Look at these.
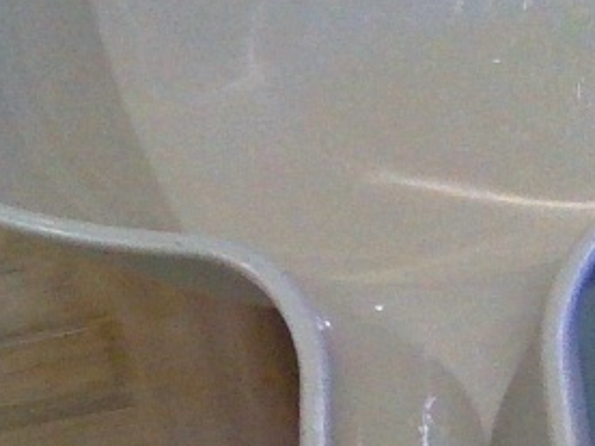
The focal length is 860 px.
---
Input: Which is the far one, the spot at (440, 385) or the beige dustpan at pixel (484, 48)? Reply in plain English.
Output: The beige dustpan at pixel (484, 48) is the farther one.
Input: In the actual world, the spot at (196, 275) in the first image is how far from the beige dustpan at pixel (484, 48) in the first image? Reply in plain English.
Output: Best guess: 4.1 inches.
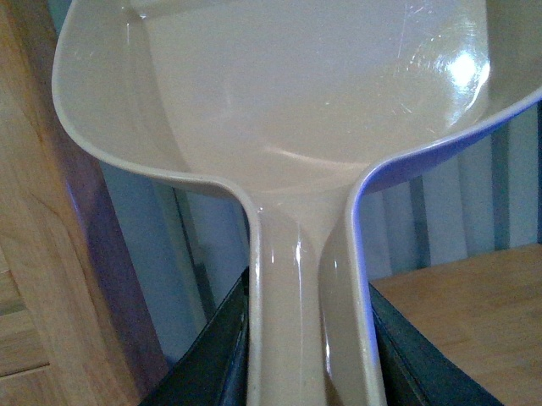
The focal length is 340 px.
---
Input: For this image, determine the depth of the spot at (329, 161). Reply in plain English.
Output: 6.5 inches or so.
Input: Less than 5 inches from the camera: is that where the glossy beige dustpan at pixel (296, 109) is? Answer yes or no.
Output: no
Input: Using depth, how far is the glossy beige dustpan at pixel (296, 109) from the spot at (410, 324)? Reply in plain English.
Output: 5.0 inches
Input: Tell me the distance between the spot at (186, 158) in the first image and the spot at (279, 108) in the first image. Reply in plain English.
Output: Estimated: 0.9 inches.
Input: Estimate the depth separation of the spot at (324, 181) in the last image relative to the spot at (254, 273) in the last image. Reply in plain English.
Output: That's about 3.0 inches.
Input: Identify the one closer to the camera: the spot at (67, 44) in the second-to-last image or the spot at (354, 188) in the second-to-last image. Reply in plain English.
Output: the spot at (354, 188) in the second-to-last image
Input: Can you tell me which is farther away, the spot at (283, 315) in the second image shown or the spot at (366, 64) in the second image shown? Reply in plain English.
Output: The spot at (366, 64) in the second image shown, I'd say.
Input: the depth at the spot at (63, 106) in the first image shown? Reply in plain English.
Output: Approximately 7.9 inches.
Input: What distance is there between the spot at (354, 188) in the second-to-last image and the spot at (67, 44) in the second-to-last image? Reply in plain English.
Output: About 3.1 inches, straight-line.
